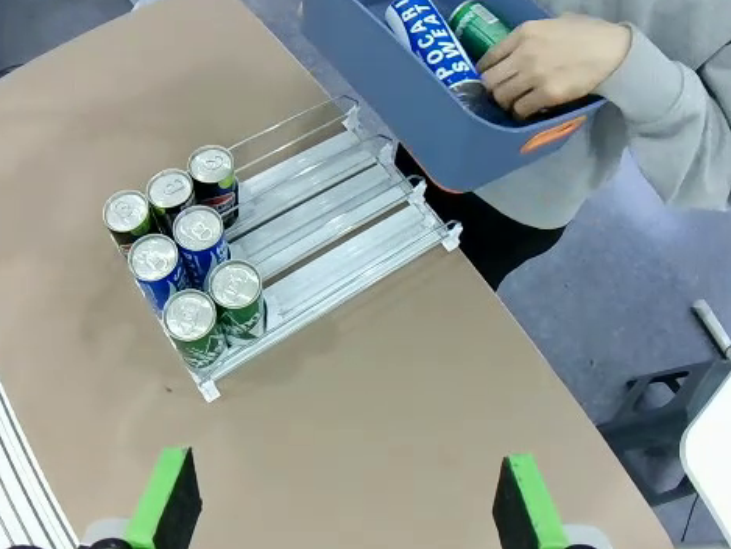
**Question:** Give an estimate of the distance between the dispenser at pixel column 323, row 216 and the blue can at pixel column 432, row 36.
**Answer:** 0.285 m

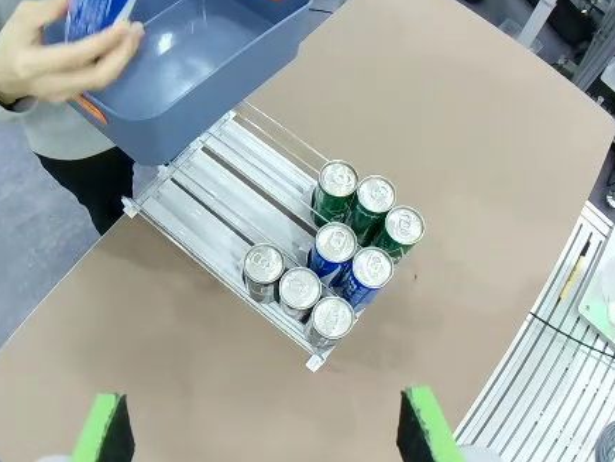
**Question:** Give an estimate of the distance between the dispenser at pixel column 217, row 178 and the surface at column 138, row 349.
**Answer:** 0.288 m

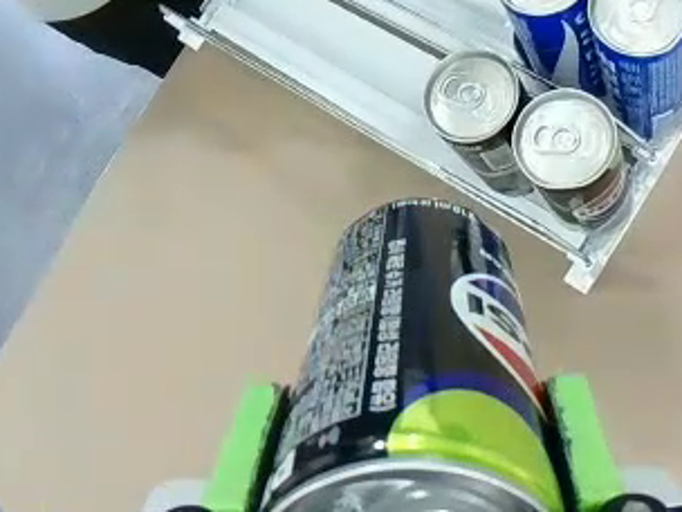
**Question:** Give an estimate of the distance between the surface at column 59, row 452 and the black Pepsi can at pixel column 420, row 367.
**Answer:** 0.572 m

